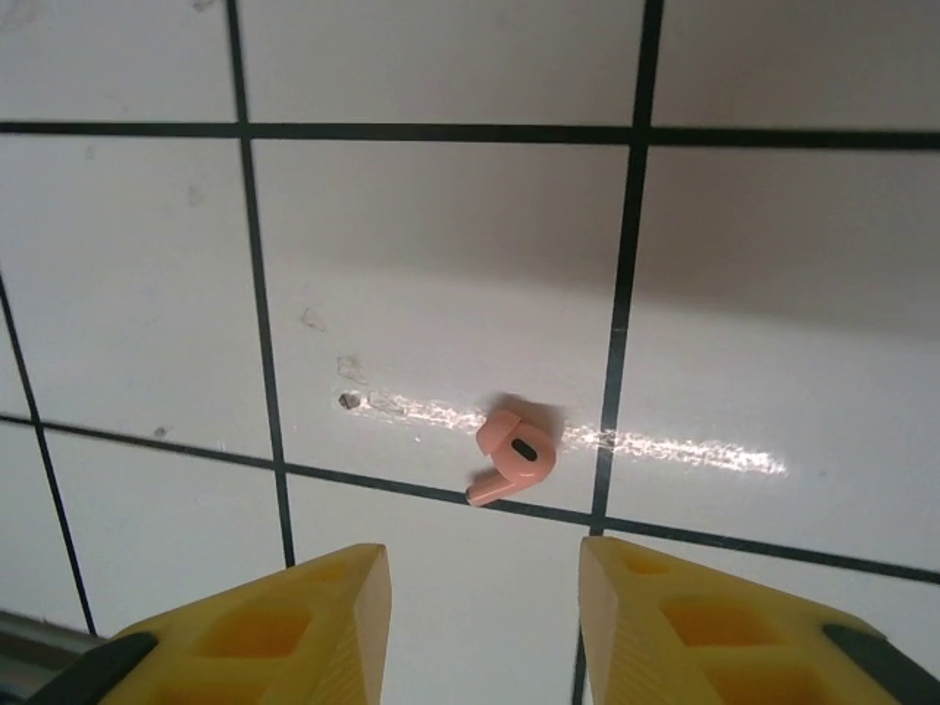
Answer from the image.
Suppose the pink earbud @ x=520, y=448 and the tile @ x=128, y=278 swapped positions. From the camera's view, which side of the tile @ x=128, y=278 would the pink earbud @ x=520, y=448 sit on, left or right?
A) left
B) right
A)
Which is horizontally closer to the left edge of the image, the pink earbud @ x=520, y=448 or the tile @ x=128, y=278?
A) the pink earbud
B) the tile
B)
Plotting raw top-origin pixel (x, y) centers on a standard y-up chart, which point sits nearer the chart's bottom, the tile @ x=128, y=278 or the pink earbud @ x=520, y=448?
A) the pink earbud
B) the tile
B)
